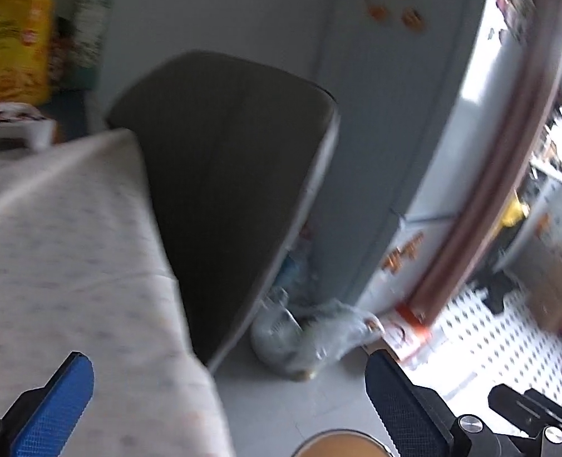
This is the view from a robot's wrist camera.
From the surface at 454,165 to the surface at 333,33 it is 57.4 centimeters.
In the real scene, the surface at 103,66 and the surface at 69,160 are separated by 57.2 centimeters, point to point.
A string stretched from the surface at 354,244 to the surface at 301,306 would measure 26.6 centimeters.
The distance between the lens and the surface at 116,182 is 40.6 centimeters.
In camera coordinates, the surface at 103,66 has a depth of 78.5 centimeters.
The surface at 69,160 sits 39.1 centimeters from the camera.
The camera's distance to the surface at 354,244 comes out to 110.0 centimeters.
From where the picture was taken, the surface at 333,33 is about 102.0 centimeters away.
